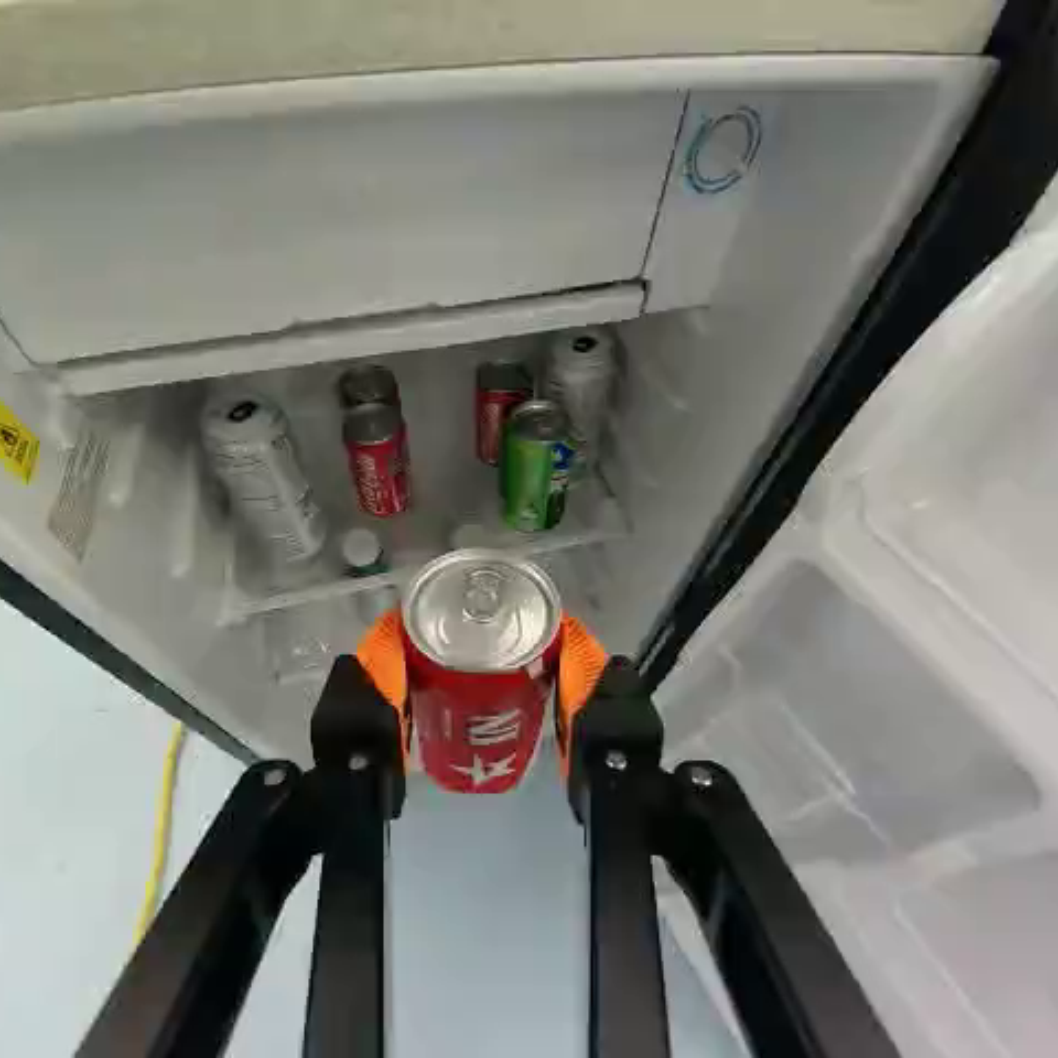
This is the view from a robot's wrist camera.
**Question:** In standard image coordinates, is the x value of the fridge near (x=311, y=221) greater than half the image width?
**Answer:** No

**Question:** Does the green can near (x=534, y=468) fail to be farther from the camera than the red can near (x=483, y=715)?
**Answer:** No

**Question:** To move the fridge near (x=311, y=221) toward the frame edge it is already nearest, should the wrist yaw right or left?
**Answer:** Right

